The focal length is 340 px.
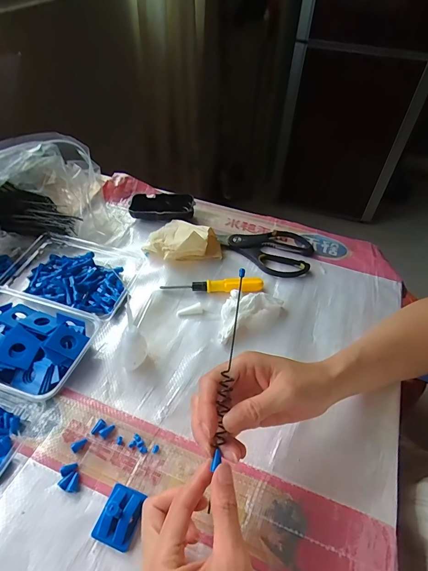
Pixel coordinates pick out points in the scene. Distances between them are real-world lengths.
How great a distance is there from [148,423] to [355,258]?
1.315 feet

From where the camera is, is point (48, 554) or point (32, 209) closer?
point (48, 554)

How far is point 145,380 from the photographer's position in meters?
0.395

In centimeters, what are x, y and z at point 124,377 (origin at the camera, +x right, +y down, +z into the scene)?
(-10.4, 10.7, 39.5)

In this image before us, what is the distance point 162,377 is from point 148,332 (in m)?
0.066

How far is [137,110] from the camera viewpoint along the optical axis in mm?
1391

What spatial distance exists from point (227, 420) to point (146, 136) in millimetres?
1480

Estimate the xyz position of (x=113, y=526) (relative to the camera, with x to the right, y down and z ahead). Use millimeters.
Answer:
(-87, 209, 293)

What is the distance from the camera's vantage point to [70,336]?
397mm

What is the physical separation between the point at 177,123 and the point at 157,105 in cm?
13.0

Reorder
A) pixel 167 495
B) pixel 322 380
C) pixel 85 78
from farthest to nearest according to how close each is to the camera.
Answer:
pixel 85 78
pixel 322 380
pixel 167 495

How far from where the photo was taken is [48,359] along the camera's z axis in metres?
0.375

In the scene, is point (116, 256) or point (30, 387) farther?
point (116, 256)

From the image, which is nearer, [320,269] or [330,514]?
[330,514]

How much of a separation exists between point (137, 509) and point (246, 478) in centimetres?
10.4

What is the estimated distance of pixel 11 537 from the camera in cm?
29.3

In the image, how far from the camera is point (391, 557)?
11.50 inches

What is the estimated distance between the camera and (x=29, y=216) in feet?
1.740

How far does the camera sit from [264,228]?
0.589 m

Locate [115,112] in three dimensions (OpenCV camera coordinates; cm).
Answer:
(-40.5, -70.8, 138.7)

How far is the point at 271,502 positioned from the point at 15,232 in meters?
0.491

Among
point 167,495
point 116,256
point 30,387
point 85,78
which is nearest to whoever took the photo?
point 167,495

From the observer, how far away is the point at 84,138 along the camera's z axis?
1.433 m
